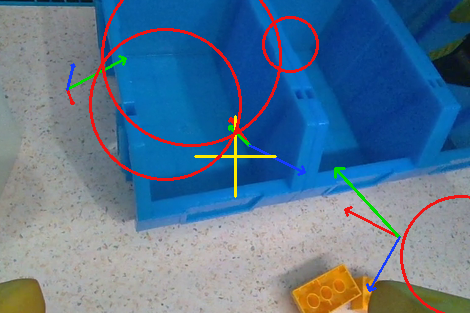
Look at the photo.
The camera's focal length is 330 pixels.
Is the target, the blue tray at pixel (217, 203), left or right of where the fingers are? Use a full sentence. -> Measured against the claw, the blue tray at pixel (217, 203) lies right.
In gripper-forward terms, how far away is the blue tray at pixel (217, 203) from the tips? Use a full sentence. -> The fingertips would draw level with the blue tray at pixel (217, 203) after a forward move of 0.172m.
